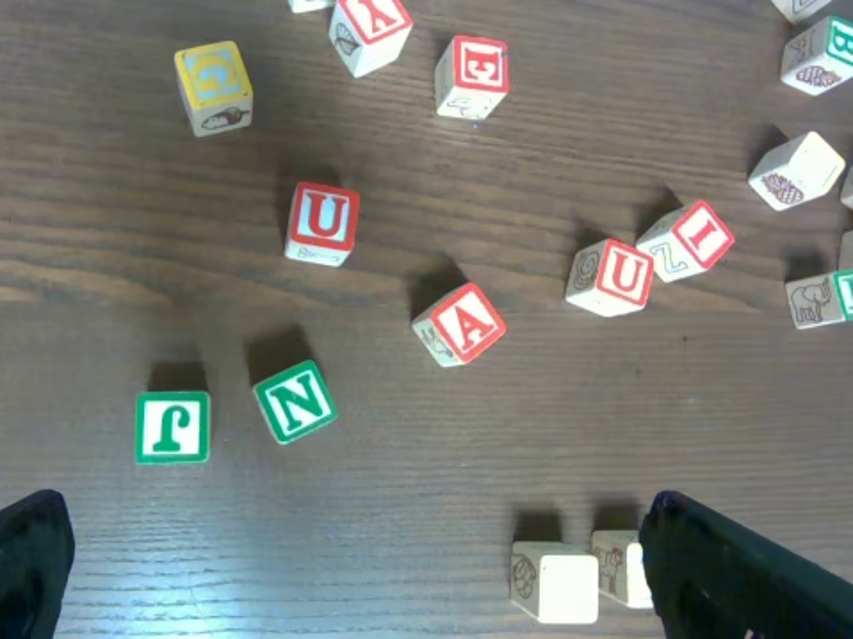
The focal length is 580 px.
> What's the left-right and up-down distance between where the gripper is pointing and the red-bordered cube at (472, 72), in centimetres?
Right: 6.3 cm, up: 5.7 cm.
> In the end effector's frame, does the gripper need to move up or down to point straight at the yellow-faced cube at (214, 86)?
Up.
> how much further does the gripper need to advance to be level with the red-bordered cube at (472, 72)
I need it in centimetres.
25.5 cm.
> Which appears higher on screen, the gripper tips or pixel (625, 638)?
The gripper tips.
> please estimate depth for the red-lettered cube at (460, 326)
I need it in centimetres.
27.7 cm.
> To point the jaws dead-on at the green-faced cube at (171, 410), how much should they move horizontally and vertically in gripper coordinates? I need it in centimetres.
Left: 7.6 cm, down: 7.0 cm.
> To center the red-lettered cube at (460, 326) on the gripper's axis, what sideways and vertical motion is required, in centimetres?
Right: 5.2 cm, down: 5.2 cm.
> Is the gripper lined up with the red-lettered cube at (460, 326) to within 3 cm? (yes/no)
No.
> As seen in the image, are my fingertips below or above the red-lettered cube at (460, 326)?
Below.
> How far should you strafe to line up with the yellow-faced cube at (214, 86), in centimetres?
Left: 6.4 cm.
